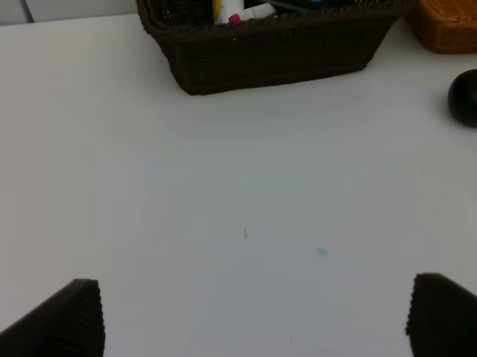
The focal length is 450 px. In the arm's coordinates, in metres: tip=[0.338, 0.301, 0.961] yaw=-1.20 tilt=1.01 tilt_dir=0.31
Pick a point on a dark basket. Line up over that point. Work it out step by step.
Dark basket: pixel (268, 48)
Going straight down, the gripper lands: below the picture
Error right in the picture ~ 0.049 m
Error up in the picture ~ 0.355 m
Picture right, in the arm's axes = (cos(yaw), sin(yaw)) = (cos(-1.20), sin(-1.20)) = (0.362, -0.932)
Picture up, in the arm's axes = (-sin(yaw), cos(yaw)) = (0.932, 0.362)
Move = error right * picture right + error up * picture up = 0.049 * (0.362, -0.932) + 0.355 * (0.932, 0.362) = (0.349, 0.083) m
Target = tip + move = (0.338, 0.301) + (0.349, 0.083) = (0.687, 0.384) m
Distance to move = sqrt(0.349**2 + 0.083**2) = 0.359 m
Lined up already (within 0.02 m)? 0.359 >= 0.02, so no
